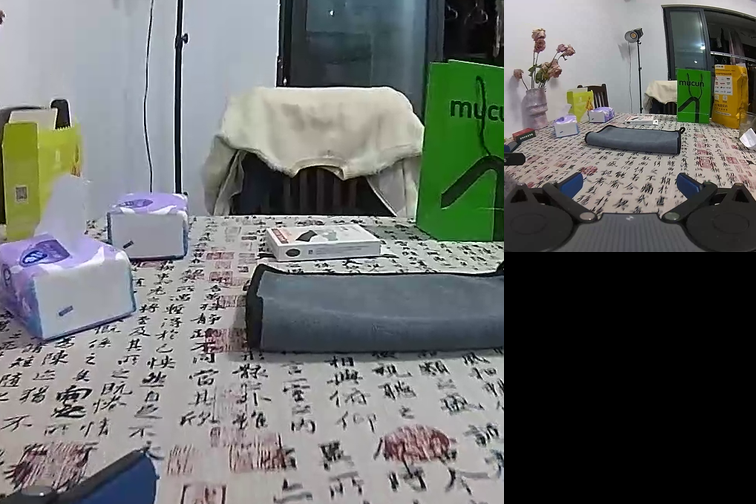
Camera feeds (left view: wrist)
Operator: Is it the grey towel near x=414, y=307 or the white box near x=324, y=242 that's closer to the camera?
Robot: Between the white box near x=324, y=242 and the grey towel near x=414, y=307, the nearer to the camera turns out to be the grey towel.
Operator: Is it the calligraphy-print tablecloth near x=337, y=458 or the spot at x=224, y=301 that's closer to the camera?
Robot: Between the spot at x=224, y=301 and the calligraphy-print tablecloth near x=337, y=458, the nearer to the camera turns out to be the calligraphy-print tablecloth near x=337, y=458.
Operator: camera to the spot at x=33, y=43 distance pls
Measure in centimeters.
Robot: In this image, the depth of the spot at x=33, y=43 is roughly 122.4cm.
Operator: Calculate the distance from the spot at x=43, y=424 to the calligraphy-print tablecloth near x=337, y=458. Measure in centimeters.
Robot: Straight-line distance, the spot at x=43, y=424 to the calligraphy-print tablecloth near x=337, y=458: 18.8cm.
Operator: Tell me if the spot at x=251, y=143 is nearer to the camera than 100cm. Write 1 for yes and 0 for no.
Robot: 0
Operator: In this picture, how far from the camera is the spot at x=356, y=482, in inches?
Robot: Relative to the camera, the spot at x=356, y=482 sits at a depth of 10.6in.
